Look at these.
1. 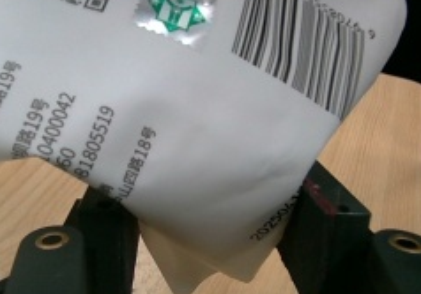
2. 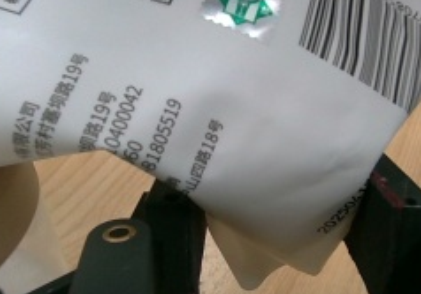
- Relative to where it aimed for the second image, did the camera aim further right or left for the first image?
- right
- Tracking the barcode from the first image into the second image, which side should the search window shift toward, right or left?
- right
